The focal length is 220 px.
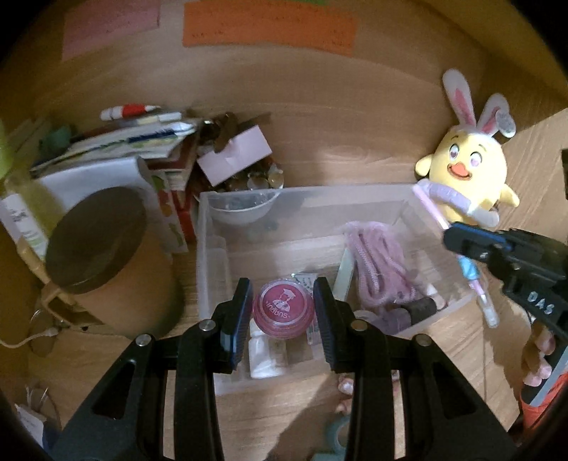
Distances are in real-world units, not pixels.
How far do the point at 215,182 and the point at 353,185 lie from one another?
0.476 ft

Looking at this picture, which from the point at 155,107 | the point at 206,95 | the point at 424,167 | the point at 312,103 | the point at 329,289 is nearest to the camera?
the point at 329,289

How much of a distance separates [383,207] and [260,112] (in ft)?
0.65

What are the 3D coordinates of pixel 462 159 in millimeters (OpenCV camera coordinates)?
(288, -114, 251)

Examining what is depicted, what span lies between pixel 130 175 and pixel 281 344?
16.5 cm

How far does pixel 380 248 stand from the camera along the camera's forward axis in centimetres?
22.3

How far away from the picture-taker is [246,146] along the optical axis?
206 mm

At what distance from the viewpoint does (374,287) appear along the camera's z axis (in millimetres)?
191

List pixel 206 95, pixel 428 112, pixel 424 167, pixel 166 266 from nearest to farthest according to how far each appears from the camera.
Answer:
pixel 166 266 < pixel 206 95 < pixel 428 112 < pixel 424 167

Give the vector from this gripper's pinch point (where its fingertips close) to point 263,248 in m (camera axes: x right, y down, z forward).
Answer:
(-0.023, -0.014, 0.119)

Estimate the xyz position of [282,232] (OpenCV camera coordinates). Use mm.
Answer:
(-1, 3, 248)

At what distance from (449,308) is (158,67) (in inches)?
14.82

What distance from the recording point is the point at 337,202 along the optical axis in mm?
232

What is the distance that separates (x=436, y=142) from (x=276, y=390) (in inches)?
18.64

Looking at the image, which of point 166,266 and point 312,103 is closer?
point 166,266

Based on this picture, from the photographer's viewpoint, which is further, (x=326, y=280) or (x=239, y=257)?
(x=239, y=257)

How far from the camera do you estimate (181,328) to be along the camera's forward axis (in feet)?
0.57

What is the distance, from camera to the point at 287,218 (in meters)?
0.23

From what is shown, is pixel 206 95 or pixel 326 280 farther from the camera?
pixel 206 95

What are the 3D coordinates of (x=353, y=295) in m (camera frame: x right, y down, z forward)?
(0.071, 0.067, 0.209)

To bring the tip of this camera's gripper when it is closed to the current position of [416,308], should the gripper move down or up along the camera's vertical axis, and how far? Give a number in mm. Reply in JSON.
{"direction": "down", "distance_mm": 35}

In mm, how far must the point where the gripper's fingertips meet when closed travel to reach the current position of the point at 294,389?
102

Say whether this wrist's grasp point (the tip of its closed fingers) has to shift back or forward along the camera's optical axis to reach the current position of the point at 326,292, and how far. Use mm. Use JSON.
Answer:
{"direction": "back", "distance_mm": 31}

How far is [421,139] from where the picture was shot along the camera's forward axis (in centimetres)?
32.2

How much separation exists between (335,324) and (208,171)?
0.618 feet

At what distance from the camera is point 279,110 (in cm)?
25.1

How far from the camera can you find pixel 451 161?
27.1cm
